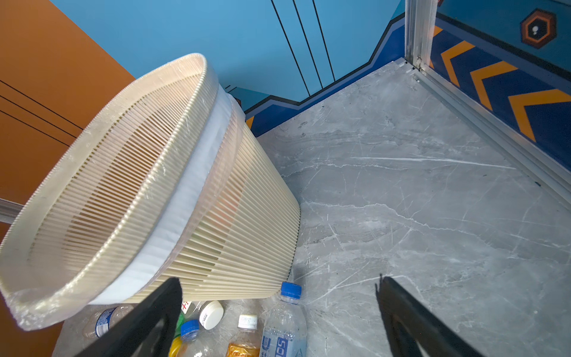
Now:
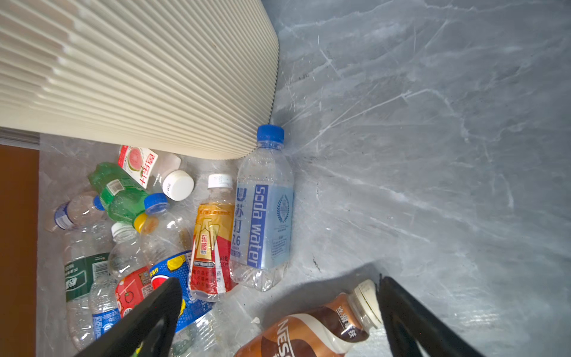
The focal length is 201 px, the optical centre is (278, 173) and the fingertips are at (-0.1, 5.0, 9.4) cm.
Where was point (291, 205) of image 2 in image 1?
[304, 355]
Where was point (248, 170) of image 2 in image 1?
[273, 321]
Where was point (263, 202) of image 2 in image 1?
[283, 355]
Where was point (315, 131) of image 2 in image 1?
[325, 289]
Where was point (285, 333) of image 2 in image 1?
out of view
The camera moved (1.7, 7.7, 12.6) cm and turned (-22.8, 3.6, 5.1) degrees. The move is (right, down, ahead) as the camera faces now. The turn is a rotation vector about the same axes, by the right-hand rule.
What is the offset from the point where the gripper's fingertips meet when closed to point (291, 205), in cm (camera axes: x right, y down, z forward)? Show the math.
Match in image 1: (304, 355)
Lens distortion: small, but non-square pixels can throw off triangulation
Depth ≈ 23.3 cm
Right of the camera ≈ 1.6 cm
Down from the camera ≈ 3.5 cm
From the fingertips = (right, down, depth) − fingertips = (1.6, 3.5, 23.3) − (-0.1, 5.0, 9.4) = (1.7, -1.5, 13.9) cm
Would the fingertips close on that exact spot? no
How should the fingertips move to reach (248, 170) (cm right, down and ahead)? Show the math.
Match in image 1: (273, 321)
Lens distortion: small, but non-square pixels can throw off triangulation
Depth ≈ 22.1 cm
Right of the camera = (x − centre x) × depth / focal length = (248 − 278) × 22.1 / 201 = -3.3 cm
Down from the camera = (y − centre y) × depth / focal length = (170 − 173) × 22.1 / 201 = -0.3 cm
From the fingertips = (right, down, depth) − fingertips = (-3.3, -0.3, 22.1) − (-0.1, 5.0, 9.4) = (-3.2, -5.3, 12.7) cm
Would the fingertips close on that exact spot? no
